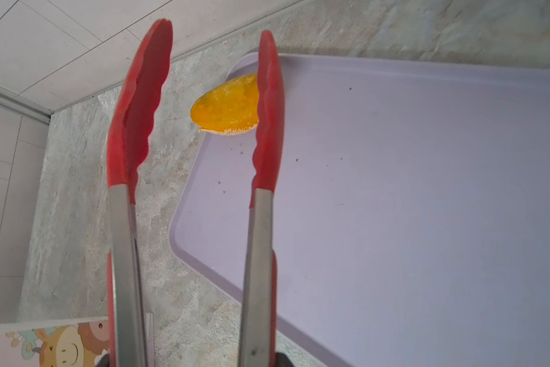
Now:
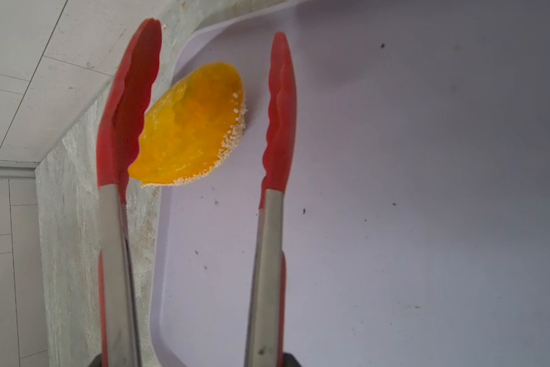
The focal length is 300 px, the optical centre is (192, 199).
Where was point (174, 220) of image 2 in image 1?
[205, 162]
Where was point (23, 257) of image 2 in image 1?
[17, 188]
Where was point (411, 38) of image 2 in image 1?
[362, 89]
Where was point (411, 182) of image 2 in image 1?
[350, 150]
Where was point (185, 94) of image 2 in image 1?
[251, 82]
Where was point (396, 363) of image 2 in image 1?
[328, 231]
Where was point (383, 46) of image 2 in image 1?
[350, 89]
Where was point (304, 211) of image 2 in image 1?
[296, 160]
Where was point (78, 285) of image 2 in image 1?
[86, 211]
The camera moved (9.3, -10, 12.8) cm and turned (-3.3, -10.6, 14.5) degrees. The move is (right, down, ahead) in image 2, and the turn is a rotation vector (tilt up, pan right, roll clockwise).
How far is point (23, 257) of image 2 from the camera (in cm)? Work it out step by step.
Match in image 1: (17, 188)
Lens distortion: small
Corrected for the turn = (17, 188) rotated by (3.3, 10.6, -14.5) degrees = (85, 206)
Parallax in x = 85 - 23 = 62 px
Pixels from centre = 85 - 192 = -107 px
Depth = (focal length · move right - pixels from centre · move ahead) / parallax = (300 · 9.3 - (-107) · 12.8) / 62 = (2790 - (-1369.6)) / 62 = 4159.6 / 62 = 67.1 cm
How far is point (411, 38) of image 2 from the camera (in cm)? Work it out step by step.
Match in image 1: (362, 89)
Lens distortion: small, but non-square pixels can throw off triangulation
Depth by eye ≈ 13.3 cm
